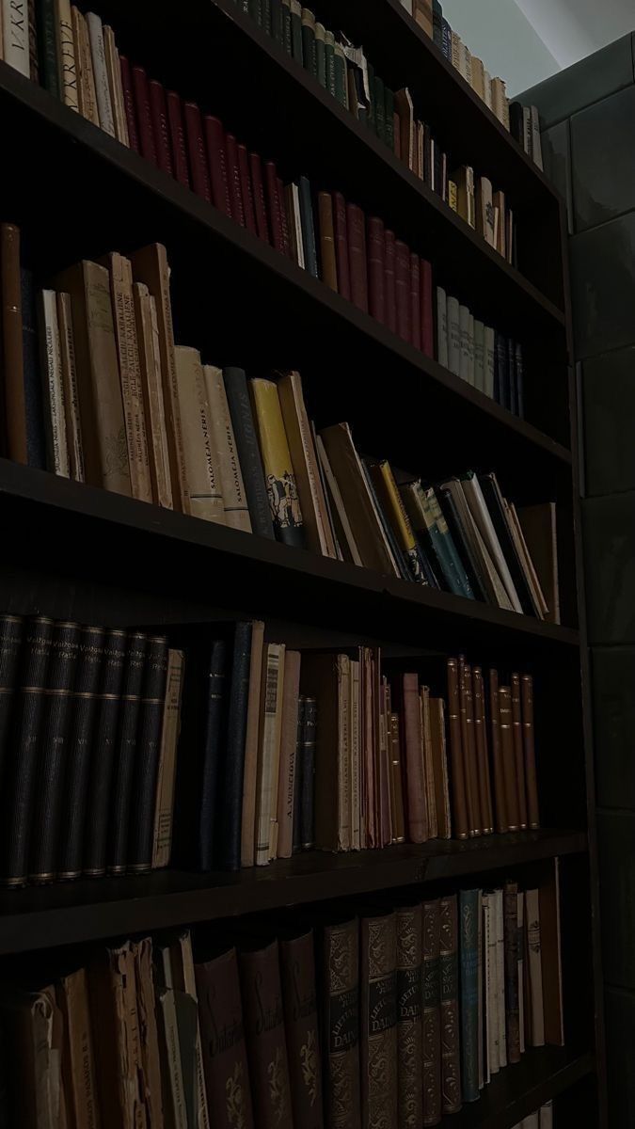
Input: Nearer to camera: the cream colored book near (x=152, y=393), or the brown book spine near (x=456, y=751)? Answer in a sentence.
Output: Of the cream colored book near (x=152, y=393) and the brown book spine near (x=456, y=751), the lower depth value goes to the cream colored book.
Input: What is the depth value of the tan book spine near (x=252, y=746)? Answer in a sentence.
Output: From the viewpoint of this photo, the tan book spine near (x=252, y=746) is 149cm away.
